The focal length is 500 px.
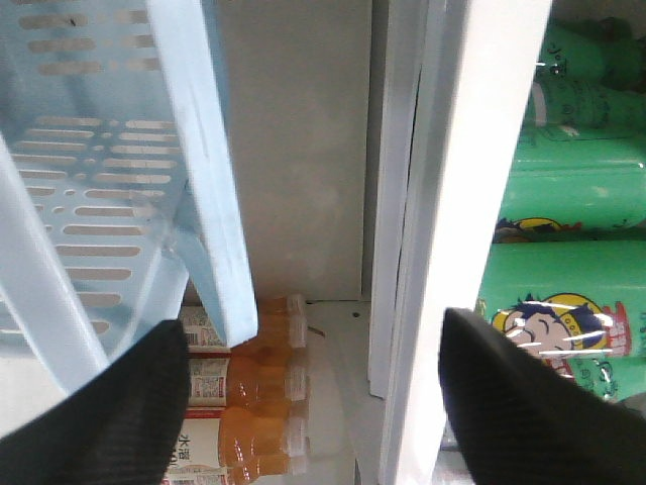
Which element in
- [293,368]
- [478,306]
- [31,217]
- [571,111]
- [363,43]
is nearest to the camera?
[31,217]

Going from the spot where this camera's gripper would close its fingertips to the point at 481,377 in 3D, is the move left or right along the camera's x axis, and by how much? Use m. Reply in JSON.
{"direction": "right", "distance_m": 0.031}

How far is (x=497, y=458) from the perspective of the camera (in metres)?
0.086

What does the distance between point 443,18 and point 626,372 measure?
0.938 feet

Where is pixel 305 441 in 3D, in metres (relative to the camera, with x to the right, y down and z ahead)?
(-0.007, 0.246, 0.563)

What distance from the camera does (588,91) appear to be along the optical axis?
1.075 feet

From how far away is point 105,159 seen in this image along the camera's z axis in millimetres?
353

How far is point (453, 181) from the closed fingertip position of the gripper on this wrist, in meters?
0.083

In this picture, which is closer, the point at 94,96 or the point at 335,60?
the point at 94,96

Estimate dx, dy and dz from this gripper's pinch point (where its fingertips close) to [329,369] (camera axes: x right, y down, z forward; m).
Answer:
(0.023, 0.155, 0.508)

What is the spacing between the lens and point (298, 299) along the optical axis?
2.319ft

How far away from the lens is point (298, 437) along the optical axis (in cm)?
55.8

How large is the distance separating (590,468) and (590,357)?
24.4 centimetres

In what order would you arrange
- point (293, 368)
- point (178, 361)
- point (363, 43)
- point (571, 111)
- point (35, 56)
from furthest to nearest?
point (293, 368) > point (363, 43) > point (35, 56) > point (571, 111) > point (178, 361)

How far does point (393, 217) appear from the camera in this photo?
0.408m

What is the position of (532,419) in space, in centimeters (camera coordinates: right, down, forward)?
(3.3, 2.9, 7.4)

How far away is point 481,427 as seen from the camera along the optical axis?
0.302ft

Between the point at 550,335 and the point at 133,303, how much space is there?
0.211 m

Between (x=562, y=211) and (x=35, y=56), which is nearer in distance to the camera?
(x=562, y=211)

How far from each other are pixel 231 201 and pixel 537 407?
0.325 feet

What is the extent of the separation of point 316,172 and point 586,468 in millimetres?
550

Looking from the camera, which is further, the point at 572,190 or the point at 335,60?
the point at 335,60

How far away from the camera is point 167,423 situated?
0.096m

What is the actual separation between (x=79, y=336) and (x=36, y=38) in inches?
11.73

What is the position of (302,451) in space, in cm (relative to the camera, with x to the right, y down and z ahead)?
(-1.0, 25.5, 55.9)

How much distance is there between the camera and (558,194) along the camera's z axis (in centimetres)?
27.5

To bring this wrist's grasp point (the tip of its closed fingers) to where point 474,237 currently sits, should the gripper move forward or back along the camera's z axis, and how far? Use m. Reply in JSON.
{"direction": "forward", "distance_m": 0.068}
